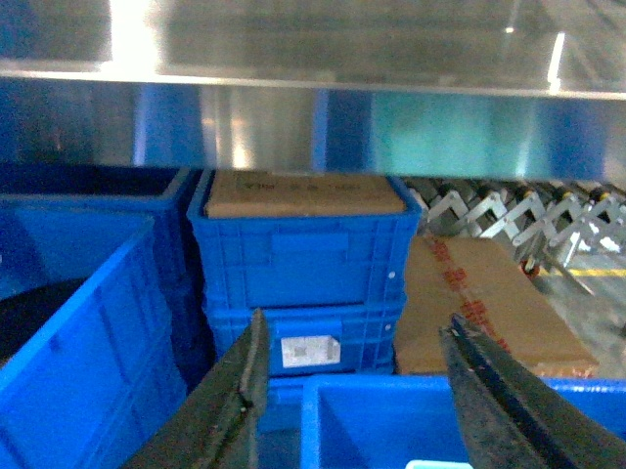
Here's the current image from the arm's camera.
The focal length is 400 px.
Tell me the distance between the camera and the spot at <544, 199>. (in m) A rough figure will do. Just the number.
1.11
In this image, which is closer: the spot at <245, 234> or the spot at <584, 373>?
spot at <245, 234>
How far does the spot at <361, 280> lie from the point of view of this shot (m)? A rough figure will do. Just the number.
0.60
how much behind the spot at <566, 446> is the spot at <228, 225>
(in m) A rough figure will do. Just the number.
0.46
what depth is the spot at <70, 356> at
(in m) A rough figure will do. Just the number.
0.37
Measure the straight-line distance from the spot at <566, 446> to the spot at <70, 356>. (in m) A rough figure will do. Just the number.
0.42
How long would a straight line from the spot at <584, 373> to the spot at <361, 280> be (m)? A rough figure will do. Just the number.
0.50
